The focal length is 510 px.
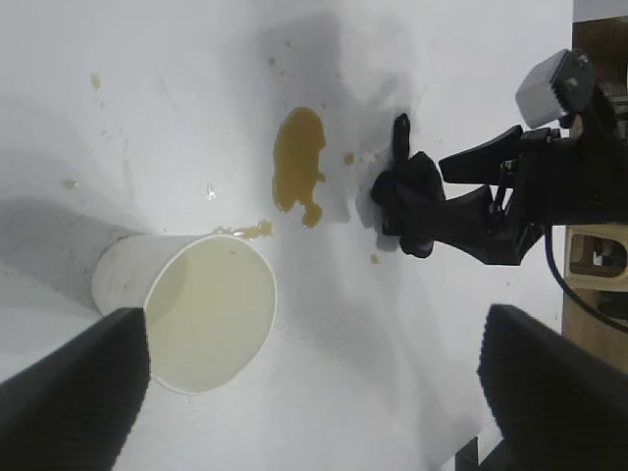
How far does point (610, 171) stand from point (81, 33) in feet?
0.928

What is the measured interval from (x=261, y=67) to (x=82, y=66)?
0.109 metres

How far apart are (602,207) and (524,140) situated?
0.207 feet

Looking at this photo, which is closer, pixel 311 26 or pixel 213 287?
pixel 213 287

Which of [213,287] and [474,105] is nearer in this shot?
[213,287]

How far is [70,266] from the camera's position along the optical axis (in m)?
0.250

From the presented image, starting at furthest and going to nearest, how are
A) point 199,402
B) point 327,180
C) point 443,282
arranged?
point 443,282, point 327,180, point 199,402

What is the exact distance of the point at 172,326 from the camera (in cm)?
27.5

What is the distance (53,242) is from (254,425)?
0.608 feet

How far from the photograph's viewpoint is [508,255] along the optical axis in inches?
12.42

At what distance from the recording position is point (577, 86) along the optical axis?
0.910 feet

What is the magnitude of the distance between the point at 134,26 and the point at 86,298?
141 mm

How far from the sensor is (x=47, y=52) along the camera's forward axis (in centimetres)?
23.3

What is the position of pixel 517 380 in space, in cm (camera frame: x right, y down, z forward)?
(4.0, 3.2, 10.3)

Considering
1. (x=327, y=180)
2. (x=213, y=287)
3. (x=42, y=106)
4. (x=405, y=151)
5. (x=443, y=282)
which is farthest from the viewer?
(x=443, y=282)

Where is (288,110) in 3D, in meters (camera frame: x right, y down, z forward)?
(-0.021, -0.074, 0.337)

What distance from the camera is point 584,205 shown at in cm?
29.5

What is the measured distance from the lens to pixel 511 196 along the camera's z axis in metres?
0.315

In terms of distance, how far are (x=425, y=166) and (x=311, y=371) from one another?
0.182m

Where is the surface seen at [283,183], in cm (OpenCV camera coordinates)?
(-2.5, -2.6, 34.0)

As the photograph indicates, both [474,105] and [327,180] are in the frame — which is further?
[474,105]

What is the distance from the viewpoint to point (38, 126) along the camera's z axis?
234 millimetres

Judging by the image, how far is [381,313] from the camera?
0.435 meters
